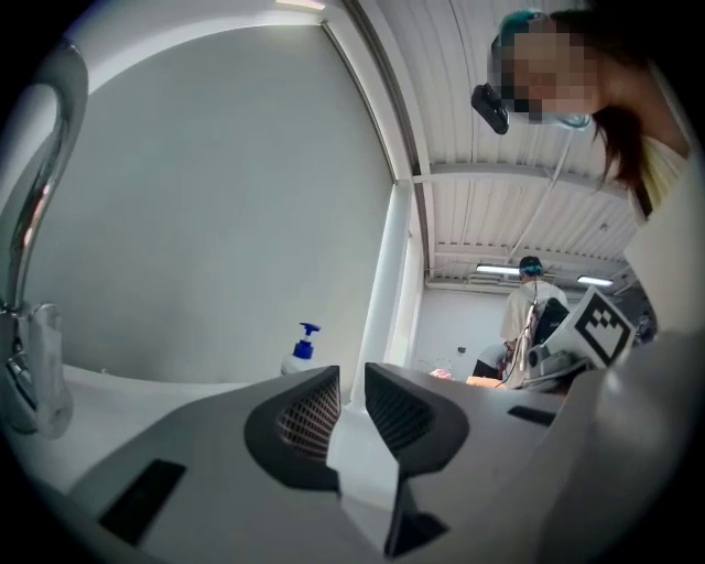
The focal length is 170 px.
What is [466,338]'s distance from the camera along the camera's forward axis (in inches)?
144.54

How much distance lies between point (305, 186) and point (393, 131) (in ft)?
4.059

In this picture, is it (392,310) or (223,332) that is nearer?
(223,332)

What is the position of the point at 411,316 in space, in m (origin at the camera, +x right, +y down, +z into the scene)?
(0.797, 0.471, 2.154)

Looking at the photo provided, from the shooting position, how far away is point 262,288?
0.430 meters

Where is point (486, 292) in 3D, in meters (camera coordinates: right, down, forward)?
(3.611, 0.283, 3.776)

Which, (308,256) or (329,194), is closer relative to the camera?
(308,256)

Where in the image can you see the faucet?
(31,231)

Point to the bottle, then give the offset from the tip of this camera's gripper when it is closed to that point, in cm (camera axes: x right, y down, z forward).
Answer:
(302,350), offset (-8.6, 5.4, 13.2)

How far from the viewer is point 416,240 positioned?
2492mm

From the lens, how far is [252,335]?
405 millimetres

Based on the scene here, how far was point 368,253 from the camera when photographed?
111.7 cm

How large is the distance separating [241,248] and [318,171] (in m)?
0.447

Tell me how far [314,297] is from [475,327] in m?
4.633

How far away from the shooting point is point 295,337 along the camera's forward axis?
55.9cm

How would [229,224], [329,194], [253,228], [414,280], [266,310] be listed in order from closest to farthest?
1. [229,224]
2. [253,228]
3. [266,310]
4. [329,194]
5. [414,280]

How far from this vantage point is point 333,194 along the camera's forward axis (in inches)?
27.21

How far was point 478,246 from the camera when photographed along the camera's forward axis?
106.61 inches

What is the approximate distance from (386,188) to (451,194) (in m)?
1.223
